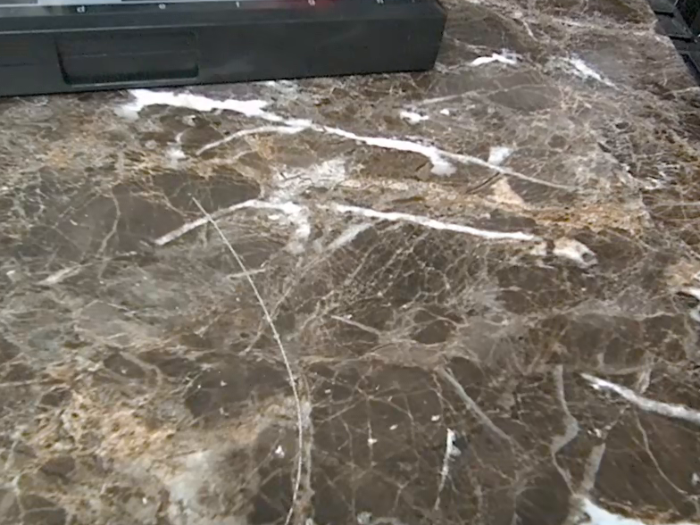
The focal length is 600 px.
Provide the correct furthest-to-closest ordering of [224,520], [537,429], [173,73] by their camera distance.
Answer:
[173,73] → [537,429] → [224,520]

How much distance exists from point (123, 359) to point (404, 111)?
0.166 metres

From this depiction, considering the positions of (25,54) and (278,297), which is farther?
(25,54)

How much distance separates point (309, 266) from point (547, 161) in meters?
0.125

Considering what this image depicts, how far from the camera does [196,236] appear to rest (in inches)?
8.67

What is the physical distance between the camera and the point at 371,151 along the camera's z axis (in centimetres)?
26.4

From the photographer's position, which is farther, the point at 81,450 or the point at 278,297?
the point at 278,297

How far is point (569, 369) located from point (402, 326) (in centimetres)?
5.9

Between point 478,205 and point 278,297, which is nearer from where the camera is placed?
point 278,297

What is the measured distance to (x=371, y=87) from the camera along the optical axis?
292 mm

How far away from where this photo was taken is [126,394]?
17.7cm

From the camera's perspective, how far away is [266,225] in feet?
0.750

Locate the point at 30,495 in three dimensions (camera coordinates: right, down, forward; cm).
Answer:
(-8.6, 5.9, 15.5)

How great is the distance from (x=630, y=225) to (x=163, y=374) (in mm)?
195

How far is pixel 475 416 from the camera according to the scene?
18.9cm

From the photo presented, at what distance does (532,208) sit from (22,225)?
19.6 centimetres

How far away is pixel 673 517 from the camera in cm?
17.6

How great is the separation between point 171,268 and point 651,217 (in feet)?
0.648

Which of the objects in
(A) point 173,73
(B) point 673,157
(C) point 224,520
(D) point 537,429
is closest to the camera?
(C) point 224,520

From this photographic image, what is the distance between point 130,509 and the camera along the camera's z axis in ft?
0.513

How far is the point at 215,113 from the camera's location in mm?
266

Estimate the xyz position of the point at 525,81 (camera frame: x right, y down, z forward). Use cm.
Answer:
(8.8, -8.3, 31.3)

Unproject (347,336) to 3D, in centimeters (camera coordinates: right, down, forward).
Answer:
(-0.1, 2.4, 20.2)
